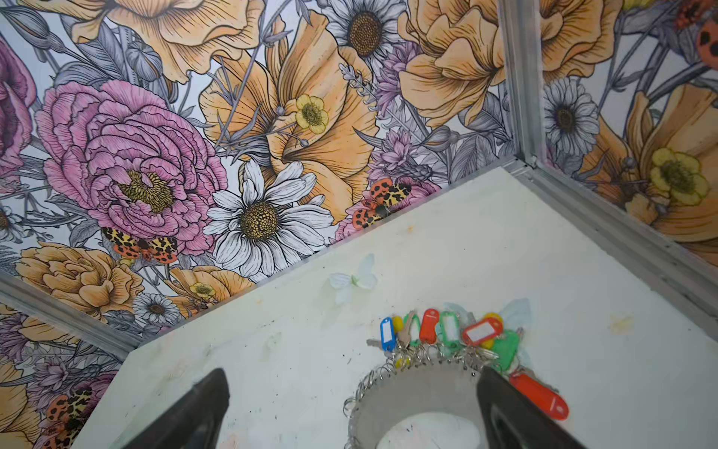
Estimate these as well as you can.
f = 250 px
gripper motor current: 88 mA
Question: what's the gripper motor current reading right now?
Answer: the gripper motor current is 88 mA.

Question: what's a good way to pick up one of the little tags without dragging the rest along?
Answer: grip one tag and lift slowly

Question: Given 91 cm, is the point at (216, 37) nearer the camera than that? Answer yes or no.
Answer: yes

Question: How far off is the small coloured plastic key tags seen at (447, 334) from the point at (461, 207)?
Answer: 23.5 cm

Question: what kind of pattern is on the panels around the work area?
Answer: large flowers with leaves and ladybirds or moths

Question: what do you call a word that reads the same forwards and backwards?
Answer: a palindrome

Question: Which is the closer of the two, the point at (186, 64) or the small coloured plastic key tags seen at (447, 334)?
Answer: the small coloured plastic key tags seen at (447, 334)

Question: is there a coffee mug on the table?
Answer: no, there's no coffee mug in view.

